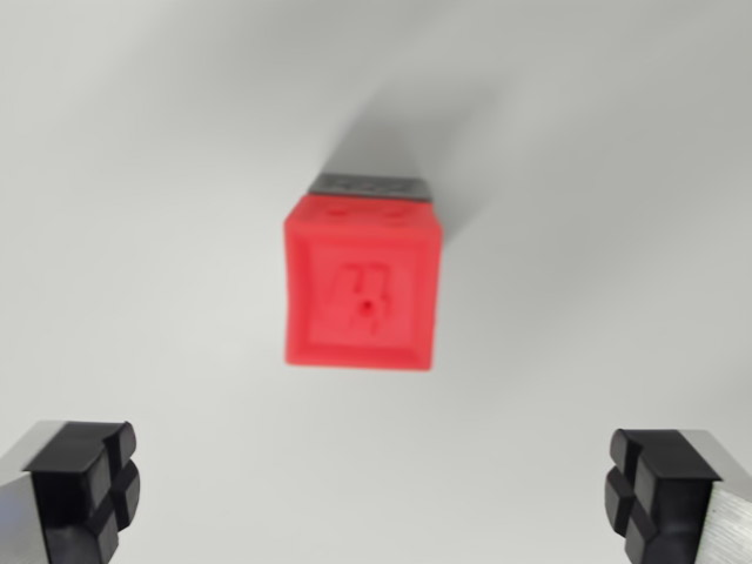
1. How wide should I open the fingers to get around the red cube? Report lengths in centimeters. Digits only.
5.1
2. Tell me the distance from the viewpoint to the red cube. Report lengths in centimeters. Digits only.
20.3
